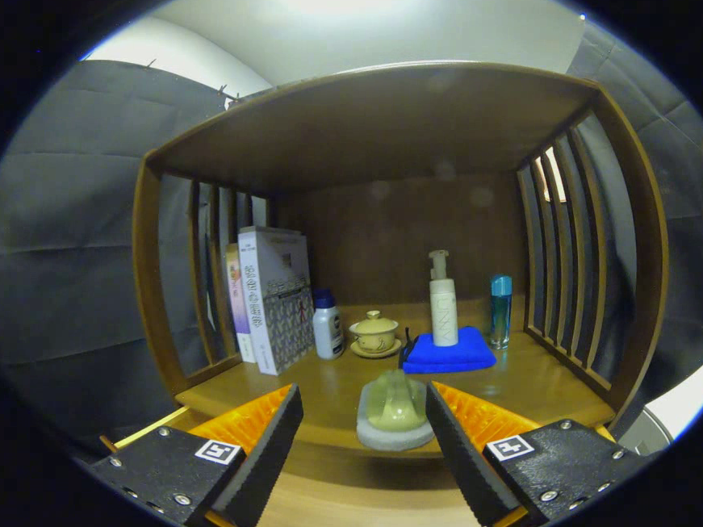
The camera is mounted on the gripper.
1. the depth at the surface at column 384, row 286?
529 millimeters
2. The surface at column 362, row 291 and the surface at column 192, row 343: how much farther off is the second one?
290 millimeters
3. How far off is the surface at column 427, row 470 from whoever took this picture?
156 millimeters
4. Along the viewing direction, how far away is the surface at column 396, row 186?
521 millimeters
